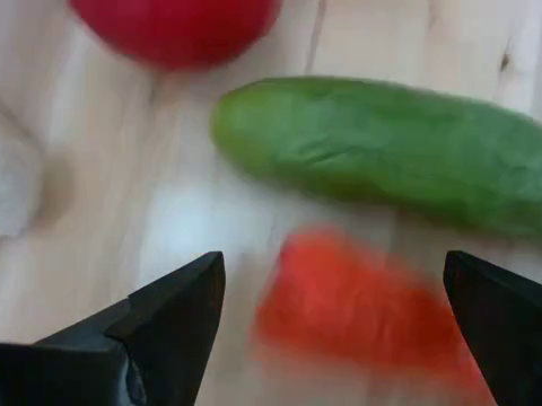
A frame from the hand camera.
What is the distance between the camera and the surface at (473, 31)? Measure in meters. Depth: 0.138 m.
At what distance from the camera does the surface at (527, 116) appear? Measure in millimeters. 133 mm or so.
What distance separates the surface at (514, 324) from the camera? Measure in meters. I'd say 0.072 m.
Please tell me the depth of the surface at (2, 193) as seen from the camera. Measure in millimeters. Estimated at 115 mm.
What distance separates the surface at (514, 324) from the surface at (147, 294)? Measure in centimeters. Estimated: 7.8 cm.
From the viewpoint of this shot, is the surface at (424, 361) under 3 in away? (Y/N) N
